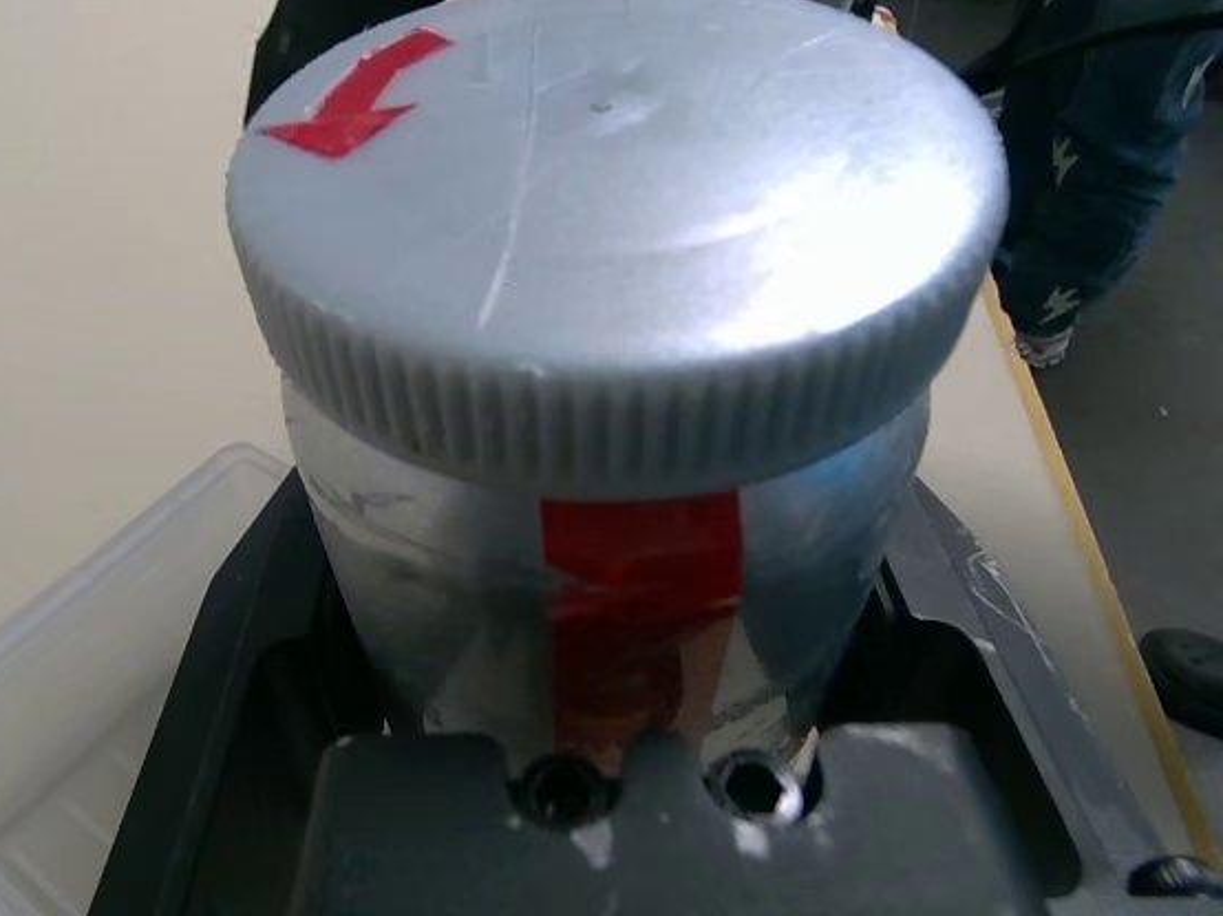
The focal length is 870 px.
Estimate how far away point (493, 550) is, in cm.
6.4
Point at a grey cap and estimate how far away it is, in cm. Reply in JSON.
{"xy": [665, 237], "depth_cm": 5.8}
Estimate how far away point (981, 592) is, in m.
0.080
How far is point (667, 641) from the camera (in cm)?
6.9
